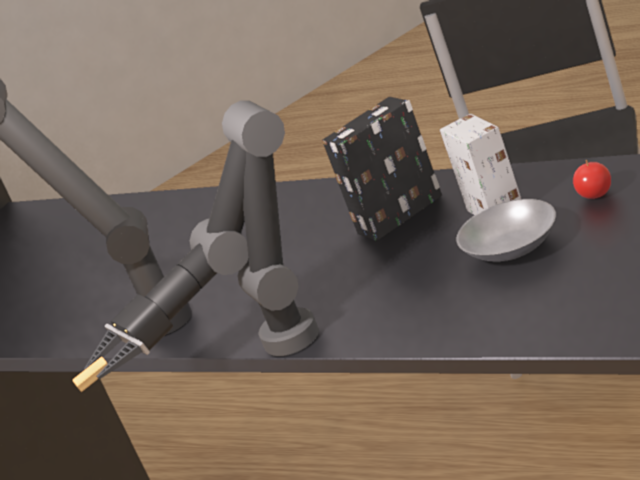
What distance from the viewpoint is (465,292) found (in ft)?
8.020

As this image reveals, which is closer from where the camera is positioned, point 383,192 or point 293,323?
point 293,323

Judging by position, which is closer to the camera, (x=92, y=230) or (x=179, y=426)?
(x=92, y=230)

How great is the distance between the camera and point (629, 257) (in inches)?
93.25

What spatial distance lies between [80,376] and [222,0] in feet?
11.064

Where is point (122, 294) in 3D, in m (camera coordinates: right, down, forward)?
(-0.364, 0.100, 2.854)

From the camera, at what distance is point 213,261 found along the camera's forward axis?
2.411 meters

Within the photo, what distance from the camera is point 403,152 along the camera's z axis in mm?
2687

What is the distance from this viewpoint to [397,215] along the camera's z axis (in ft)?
8.883

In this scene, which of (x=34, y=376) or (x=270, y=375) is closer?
(x=34, y=376)

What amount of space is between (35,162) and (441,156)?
261.8 cm

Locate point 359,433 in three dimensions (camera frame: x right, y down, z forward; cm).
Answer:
(9.7, 47.5, 380.3)

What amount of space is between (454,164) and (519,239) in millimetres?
188

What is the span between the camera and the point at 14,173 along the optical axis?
17.217ft

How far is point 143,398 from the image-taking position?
169.52 inches

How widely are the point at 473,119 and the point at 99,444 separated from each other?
4.903 ft

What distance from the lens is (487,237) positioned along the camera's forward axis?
2.553 m

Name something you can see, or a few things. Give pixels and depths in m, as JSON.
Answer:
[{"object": "block", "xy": [89, 374], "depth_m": 2.349}, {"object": "bowl", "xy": [507, 230], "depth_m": 2.557}]
